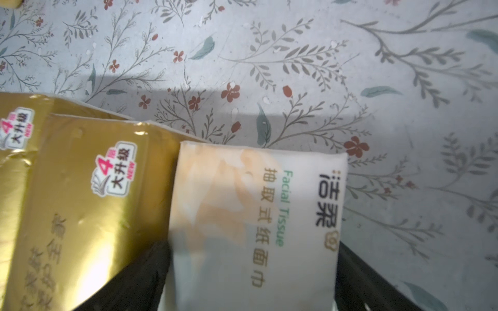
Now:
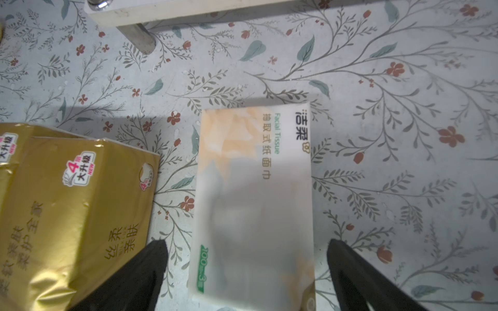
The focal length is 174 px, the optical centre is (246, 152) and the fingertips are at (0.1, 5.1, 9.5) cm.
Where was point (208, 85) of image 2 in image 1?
[282, 43]
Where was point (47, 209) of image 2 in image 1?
[71, 229]
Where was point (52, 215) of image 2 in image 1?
[79, 239]
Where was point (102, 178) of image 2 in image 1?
[147, 185]
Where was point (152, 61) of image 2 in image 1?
[199, 12]
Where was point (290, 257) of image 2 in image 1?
out of view
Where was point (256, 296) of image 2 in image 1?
out of view
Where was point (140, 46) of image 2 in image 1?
out of view
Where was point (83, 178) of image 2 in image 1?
[120, 184]
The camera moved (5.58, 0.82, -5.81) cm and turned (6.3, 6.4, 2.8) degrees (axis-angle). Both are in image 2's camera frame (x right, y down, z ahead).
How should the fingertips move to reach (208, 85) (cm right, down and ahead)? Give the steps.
Same point in image 1: (282, 43)
Lens distortion: small
With the camera's turn undone = (282, 43) rotated by (-6.3, -6.4, -2.8) degrees = (256, 68)
Parallax in x = 256 - 208 = 48 px
Pixels from centre = 256 - 246 = 10 px
Depth = (focal length · move right - pixels from centre · move ahead) / parallax = (174 · 5.58 - 10 · (-5.81)) / 48 = (970.92 - (-58.1)) / 48 = 1029.02 / 48 = 21.4 cm
Right of the camera ≈ -4.7 cm
Down from the camera ≈ -7.7 cm
Offset = (right, down, depth) - fingertips = (-4.7, -7.7, 21.4) - (0.1, 5.1, 9.5) = (-4.8, -12.8, 11.9) cm
If I closed now, would that point be between the fingertips? no
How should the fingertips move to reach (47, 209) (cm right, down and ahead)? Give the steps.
Same point in image 1: (71, 229)
Lens distortion: small
With the camera's turn undone = (71, 229) rotated by (-6.3, -6.4, -2.8) degrees = (18, 277)
Parallax in y = 277 - 209 = 68 px
Pixels from centre = 277 - 152 = 125 px
Depth = (focal length · move down - pixels from centre · move ahead) / parallax = (174 · 0.82 - 125 · (-5.81)) / 68 = (142.68 - (-726.25)) / 68 = 868.93 / 68 = 12.8 cm
Right of the camera ≈ -14.7 cm
Down from the camera ≈ 4.0 cm
Offset = (right, down, depth) - fingertips = (-14.7, 4.0, 12.8) - (0.1, 5.1, 9.5) = (-14.8, -1.1, 3.3) cm
If I closed now, would that point be between the fingertips? no
